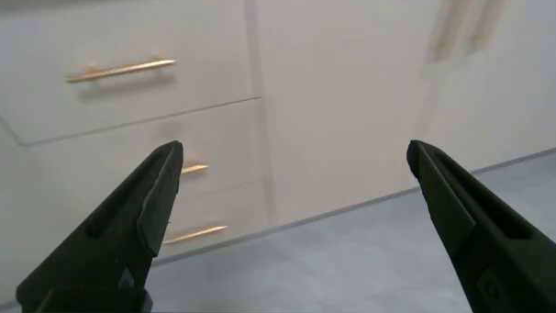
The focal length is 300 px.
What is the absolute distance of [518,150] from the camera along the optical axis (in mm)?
1041

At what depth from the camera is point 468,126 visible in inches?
32.69

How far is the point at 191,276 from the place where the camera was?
0.870m

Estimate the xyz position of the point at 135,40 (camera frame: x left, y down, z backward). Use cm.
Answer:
(19.9, -16.1, -41.3)

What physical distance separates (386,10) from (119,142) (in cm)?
51.3

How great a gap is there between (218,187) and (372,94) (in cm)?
39.4

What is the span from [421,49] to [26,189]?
0.780m

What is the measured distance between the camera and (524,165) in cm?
109.3

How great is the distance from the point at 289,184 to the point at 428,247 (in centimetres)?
52.4

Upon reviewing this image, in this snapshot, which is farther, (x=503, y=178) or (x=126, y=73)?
(x=503, y=178)

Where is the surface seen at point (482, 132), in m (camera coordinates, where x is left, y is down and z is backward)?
(-0.597, -0.070, -0.877)

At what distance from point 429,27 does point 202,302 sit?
34.14 inches

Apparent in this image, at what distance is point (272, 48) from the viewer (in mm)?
490

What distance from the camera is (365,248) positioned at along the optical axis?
93.5 cm

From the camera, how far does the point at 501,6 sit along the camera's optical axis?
58.2 centimetres

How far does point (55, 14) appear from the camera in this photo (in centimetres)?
36.2

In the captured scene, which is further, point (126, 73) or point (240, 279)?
point (240, 279)

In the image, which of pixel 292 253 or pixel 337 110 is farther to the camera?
pixel 292 253

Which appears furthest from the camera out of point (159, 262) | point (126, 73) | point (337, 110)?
point (159, 262)

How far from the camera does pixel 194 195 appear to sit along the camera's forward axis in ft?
2.208

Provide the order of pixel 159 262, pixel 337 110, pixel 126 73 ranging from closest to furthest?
1. pixel 126 73
2. pixel 337 110
3. pixel 159 262

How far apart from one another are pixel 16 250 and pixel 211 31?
609mm

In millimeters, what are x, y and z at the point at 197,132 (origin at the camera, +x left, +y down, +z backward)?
(149, -44, -556)
